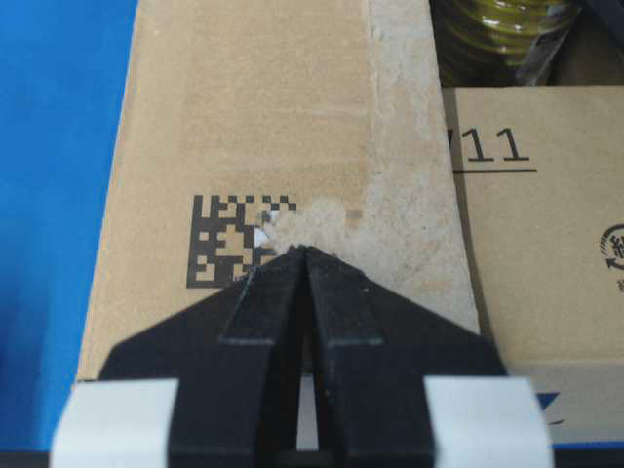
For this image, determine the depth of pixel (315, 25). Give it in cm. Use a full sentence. The distance from the camera to pixel (315, 25) comes out to 21.1 centimeters.
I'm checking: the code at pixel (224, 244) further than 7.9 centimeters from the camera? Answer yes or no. Yes
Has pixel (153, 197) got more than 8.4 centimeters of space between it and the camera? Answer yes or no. Yes
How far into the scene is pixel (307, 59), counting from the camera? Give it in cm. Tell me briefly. The range from the camera to pixel (307, 59) is 20.4 centimeters.
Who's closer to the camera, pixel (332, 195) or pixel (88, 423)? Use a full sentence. Between pixel (332, 195) and pixel (88, 423), the lens is nearest to pixel (88, 423).
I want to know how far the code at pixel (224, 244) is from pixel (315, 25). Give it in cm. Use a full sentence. Going straight from the code at pixel (224, 244) to pixel (315, 25) covers 8.5 centimeters.
